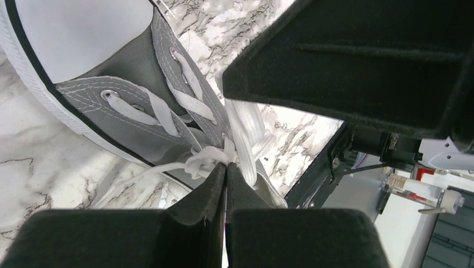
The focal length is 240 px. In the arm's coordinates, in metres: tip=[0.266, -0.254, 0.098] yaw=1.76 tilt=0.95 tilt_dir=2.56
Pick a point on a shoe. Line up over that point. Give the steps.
Shoe: at (107, 70)
Going straight down, the gripper lands at: (202, 157)
Error right in the image ~ -0.050 m
Error up in the image ~ 0.057 m
Image right, in the arm's axes = (cos(yaw), sin(yaw)) = (cos(1.76), sin(1.76)) = (-0.188, 0.982)
Image up, in the arm's axes = (-sin(yaw), cos(yaw)) = (-0.982, -0.188)
Move = error right * image right + error up * image up = -0.050 * (-0.188, 0.982) + 0.057 * (-0.982, -0.188) = (-0.047, -0.060) m
New position = tip + move = (0.266, -0.254) + (-0.047, -0.060) = (0.219, -0.314) m
Distance to move = sqrt((-0.047)**2 + (-0.060)**2) = 0.076 m
Lined up before moving (within 0.02 m)? 0.076 >= 0.02, so no
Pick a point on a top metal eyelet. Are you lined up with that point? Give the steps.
Top metal eyelet: at (107, 92)
Going straight down, the gripper lands at: (202, 157)
Error right in the image ~ -0.051 m
Error up in the image ~ 0.046 m
Image right, in the arm's axes = (cos(yaw), sin(yaw)) = (cos(1.76), sin(1.76)) = (-0.188, 0.982)
Image up, in the arm's axes = (-sin(yaw), cos(yaw)) = (-0.982, -0.188)
Move = error right * image right + error up * image up = -0.051 * (-0.188, 0.982) + 0.046 * (-0.982, -0.188) = (-0.036, -0.059) m
New position = tip + move = (0.266, -0.254) + (-0.036, -0.059) = (0.230, -0.313) m
Distance to move = sqrt((-0.036)**2 + (-0.059)**2) = 0.069 m
Lined up (within 0.02 m)? 0.069 >= 0.02, so no
